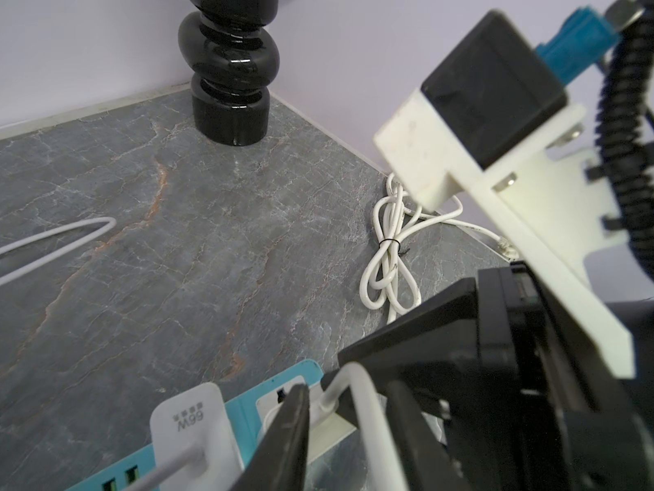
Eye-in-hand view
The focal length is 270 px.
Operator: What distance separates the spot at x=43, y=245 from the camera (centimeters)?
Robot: 23.3 cm
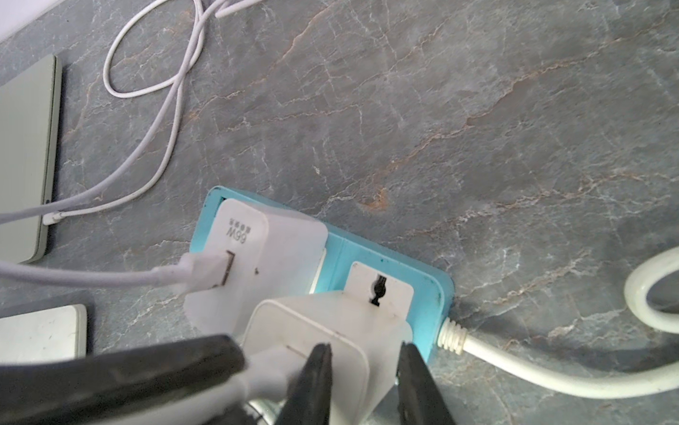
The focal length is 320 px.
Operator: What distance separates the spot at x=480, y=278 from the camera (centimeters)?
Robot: 16.5 cm
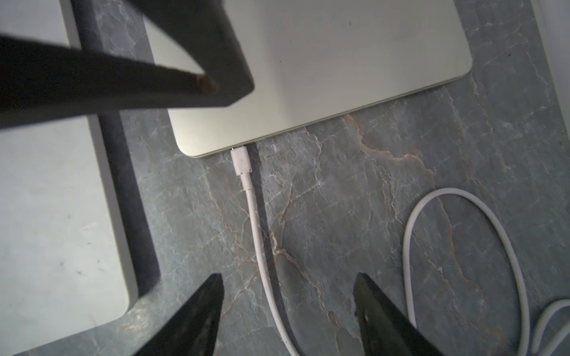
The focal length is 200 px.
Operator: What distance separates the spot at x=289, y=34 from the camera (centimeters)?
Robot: 12.9 cm
